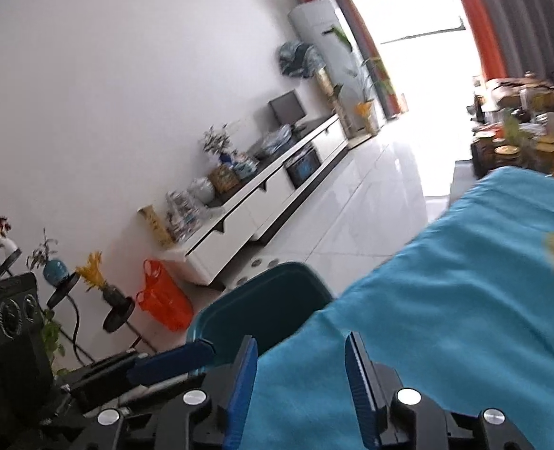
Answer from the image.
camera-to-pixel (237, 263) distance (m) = 1.92
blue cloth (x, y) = (464, 323)
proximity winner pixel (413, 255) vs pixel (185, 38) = pixel (413, 255)
